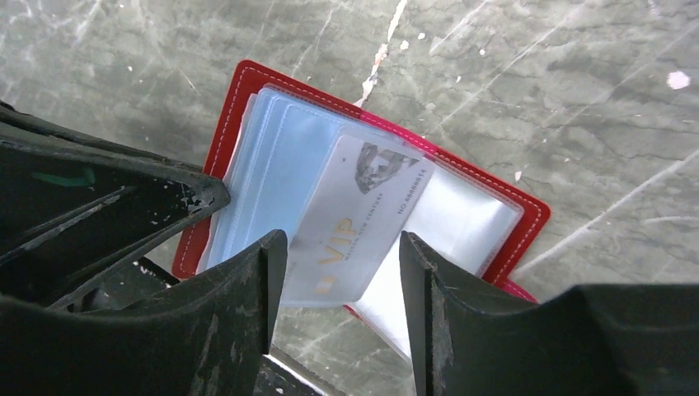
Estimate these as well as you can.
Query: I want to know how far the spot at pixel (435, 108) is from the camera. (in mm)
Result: 172 mm
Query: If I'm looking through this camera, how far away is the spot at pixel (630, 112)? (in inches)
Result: 5.8 in
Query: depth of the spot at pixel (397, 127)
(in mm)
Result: 179 mm
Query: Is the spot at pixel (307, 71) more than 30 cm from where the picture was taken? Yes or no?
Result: no
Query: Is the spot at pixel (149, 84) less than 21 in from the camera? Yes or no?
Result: yes
